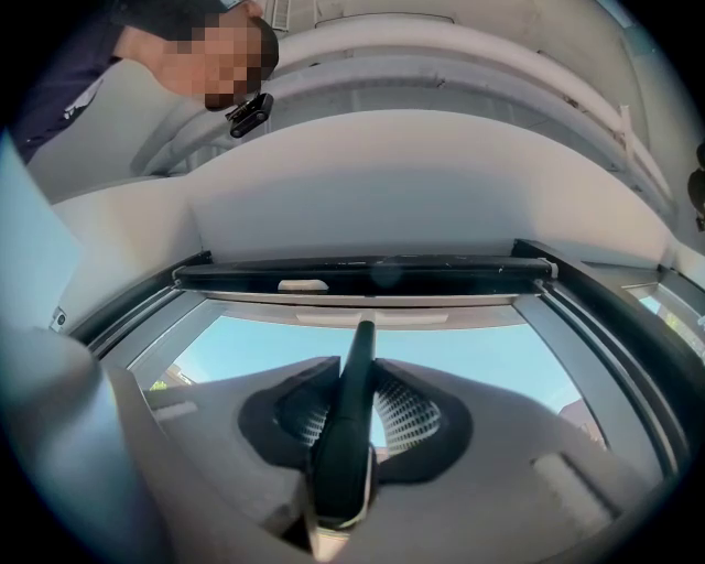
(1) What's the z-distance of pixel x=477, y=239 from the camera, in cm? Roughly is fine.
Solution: about 29 centimetres
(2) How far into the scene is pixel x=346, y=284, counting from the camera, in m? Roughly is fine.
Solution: about 0.21 metres
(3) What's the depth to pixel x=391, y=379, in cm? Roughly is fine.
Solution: about 8 centimetres
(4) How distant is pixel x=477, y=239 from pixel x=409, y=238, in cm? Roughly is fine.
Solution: about 15 centimetres
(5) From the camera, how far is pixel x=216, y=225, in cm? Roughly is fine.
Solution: about 37 centimetres
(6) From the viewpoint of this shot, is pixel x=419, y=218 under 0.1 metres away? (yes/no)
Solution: no
